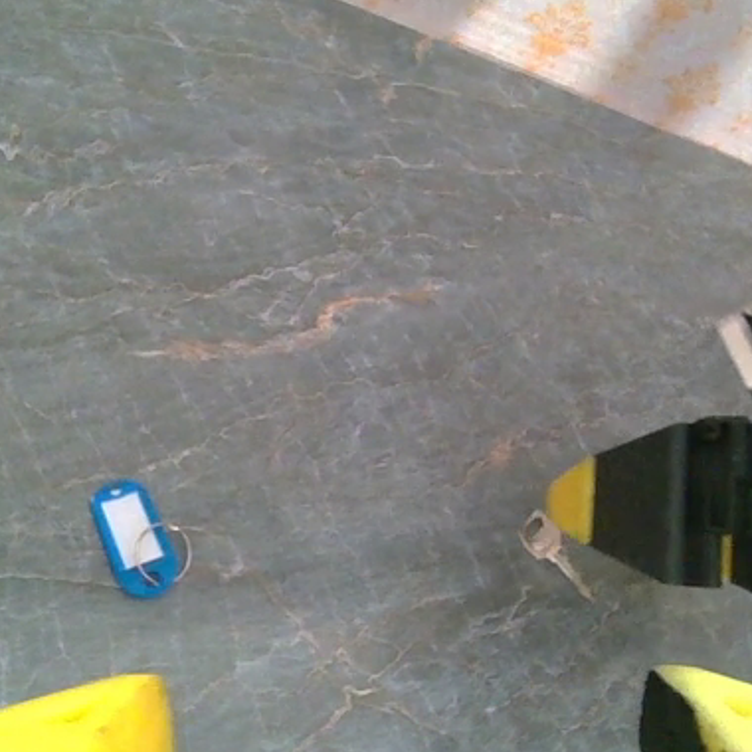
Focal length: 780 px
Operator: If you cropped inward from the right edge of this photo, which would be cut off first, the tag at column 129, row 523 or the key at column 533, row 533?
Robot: the key
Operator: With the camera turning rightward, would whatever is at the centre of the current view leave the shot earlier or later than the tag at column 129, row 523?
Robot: later
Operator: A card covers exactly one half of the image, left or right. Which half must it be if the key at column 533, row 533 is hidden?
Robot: right
